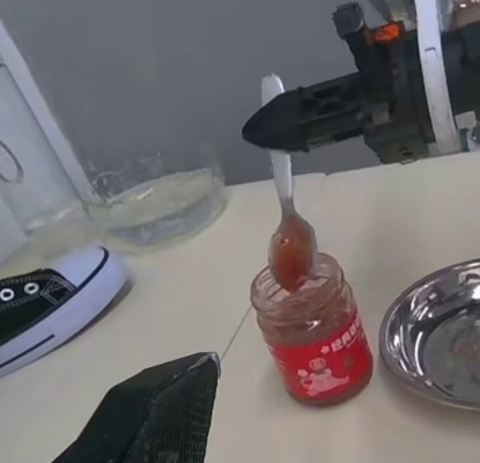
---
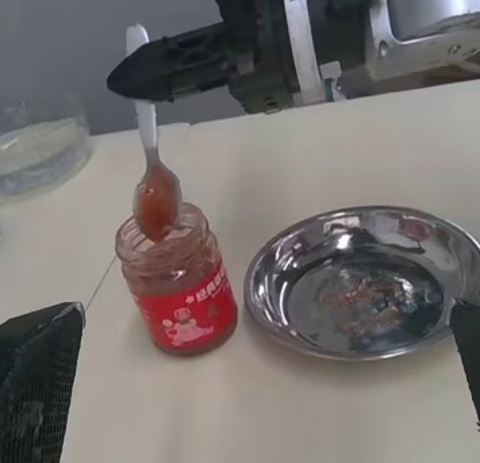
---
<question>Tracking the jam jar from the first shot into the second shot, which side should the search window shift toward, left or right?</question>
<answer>left</answer>
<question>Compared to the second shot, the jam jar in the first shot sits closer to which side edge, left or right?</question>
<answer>right</answer>
